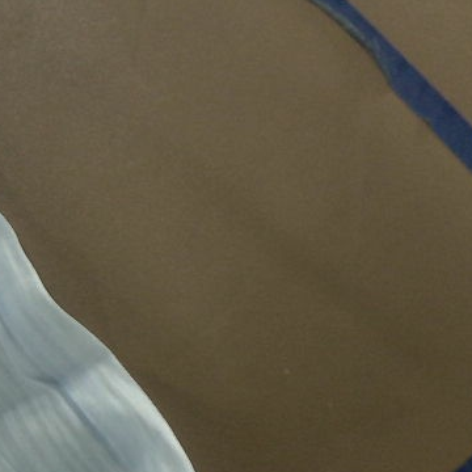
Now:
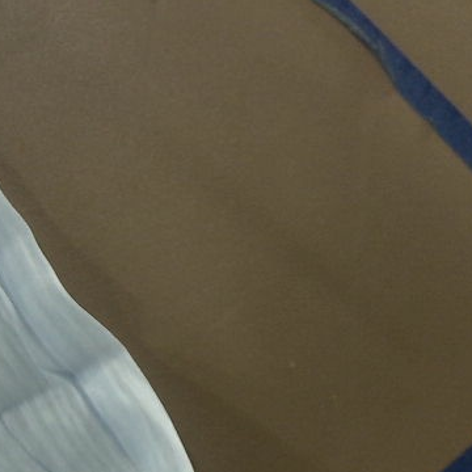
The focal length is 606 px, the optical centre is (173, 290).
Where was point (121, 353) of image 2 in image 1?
[109, 359]
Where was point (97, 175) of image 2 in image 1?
[84, 176]
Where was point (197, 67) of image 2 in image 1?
[187, 65]
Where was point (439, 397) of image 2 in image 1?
[439, 405]
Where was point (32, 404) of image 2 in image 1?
[15, 413]
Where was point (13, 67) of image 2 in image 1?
out of view
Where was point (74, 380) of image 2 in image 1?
[59, 388]
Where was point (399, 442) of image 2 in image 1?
[397, 452]
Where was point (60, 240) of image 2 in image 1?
[46, 243]
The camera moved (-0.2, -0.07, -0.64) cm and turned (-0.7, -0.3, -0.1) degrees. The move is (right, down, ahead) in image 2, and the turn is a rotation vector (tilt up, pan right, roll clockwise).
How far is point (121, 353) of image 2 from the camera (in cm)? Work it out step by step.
Same point in image 1: (109, 359)
Lens distortion: small
Corrected for the turn = (109, 359) rotated by (0.7, 0.3, 0.1) degrees = (112, 351)
Disparity in x = 112 − 121 = -9 px, too small to triangulate
Depth by eye ≈ 18.1 cm
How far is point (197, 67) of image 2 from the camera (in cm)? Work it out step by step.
Same point in image 1: (187, 65)
Lens distortion: small
Corrected for the turn = (187, 65) rotated by (0.7, 0.3, 0.1) degrees = (191, 57)
Disparity in y = 57 − 67 = -10 px
Pixels from centre = 57 − 290 = -233 px
Depth = (focal length × move down − pixels from centre × move ahead) ÷ disparity = (606 × (-0.07) − (-233) × (-0.64)) ÷ (-10) = (-42.42 − 149.12) ÷ (-10) = -191.54 ÷ (-10) = 19.2 cm
